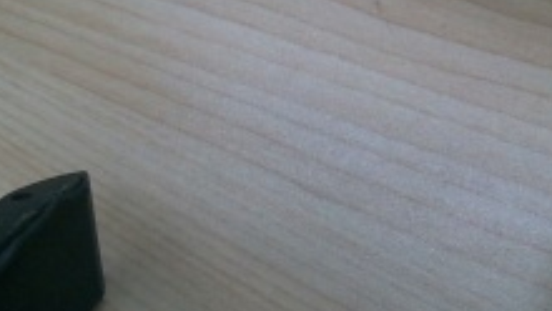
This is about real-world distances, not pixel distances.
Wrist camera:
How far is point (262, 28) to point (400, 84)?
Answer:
About 33 mm
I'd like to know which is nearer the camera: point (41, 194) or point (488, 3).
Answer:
Point (41, 194)
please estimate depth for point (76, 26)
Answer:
About 125 mm
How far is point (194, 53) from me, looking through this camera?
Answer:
About 119 mm
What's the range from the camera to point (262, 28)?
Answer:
About 121 mm
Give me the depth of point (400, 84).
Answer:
About 113 mm
